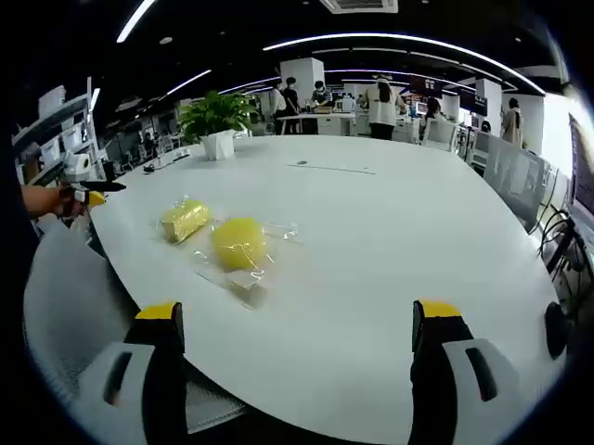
Of the two, the surface at x=148, y=129 and the potted plant seen at x=218, y=120, the farther is the surface at x=148, y=129.
Judging by eye, the surface at x=257, y=384 is 0.127 meters from the camera.
The distance between the lens and the surface at x=180, y=336 is 0.073 meters.
The distance separating the surface at x=249, y=90 and the potted plant seen at x=218, y=120 is roughly 5.662 meters.
Looking through the camera, the surface at x=161, y=113 is about 4.435 meters away.
The real-world distance between the surface at x=269, y=340 and the surface at x=257, y=384 is approximately 0.050 meters.
